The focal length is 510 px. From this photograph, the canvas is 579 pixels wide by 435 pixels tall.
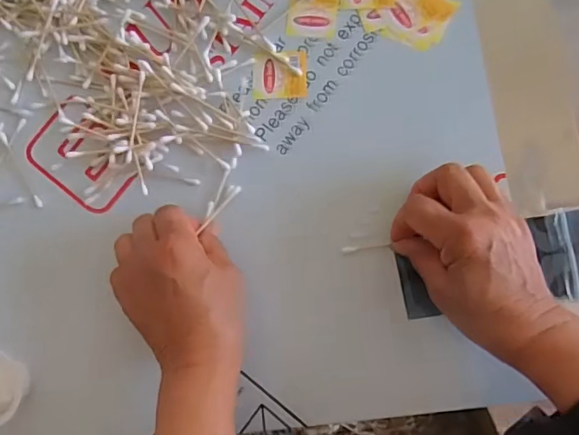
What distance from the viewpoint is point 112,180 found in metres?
0.404

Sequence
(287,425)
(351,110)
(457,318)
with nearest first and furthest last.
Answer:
(457,318), (287,425), (351,110)

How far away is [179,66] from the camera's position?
41.0 cm

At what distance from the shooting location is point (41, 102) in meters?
0.419

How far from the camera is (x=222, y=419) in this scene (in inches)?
11.73

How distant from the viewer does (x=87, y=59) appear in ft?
1.373

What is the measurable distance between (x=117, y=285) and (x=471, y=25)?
33.2cm

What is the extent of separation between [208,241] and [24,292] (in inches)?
6.41

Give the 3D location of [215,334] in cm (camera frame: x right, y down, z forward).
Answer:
(-4.5, 7.2, 31.3)

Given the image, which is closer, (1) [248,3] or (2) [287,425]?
(2) [287,425]

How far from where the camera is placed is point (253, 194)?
1.290 ft

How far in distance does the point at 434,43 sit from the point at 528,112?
90 mm

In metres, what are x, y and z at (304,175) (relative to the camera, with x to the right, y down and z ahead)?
(0.012, -0.033, 0.398)

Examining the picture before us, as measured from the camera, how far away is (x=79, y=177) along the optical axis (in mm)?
408

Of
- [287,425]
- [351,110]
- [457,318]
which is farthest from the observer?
[351,110]

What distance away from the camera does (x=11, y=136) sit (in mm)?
415

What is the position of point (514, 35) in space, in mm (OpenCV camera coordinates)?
(172, -139, 392)

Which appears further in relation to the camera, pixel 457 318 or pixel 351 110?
pixel 351 110

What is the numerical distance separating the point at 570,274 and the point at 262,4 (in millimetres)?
313

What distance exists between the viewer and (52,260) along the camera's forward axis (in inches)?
16.02

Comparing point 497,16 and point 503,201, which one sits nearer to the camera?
point 503,201

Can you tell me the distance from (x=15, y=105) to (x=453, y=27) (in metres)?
0.362

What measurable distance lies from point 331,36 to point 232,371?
0.268m
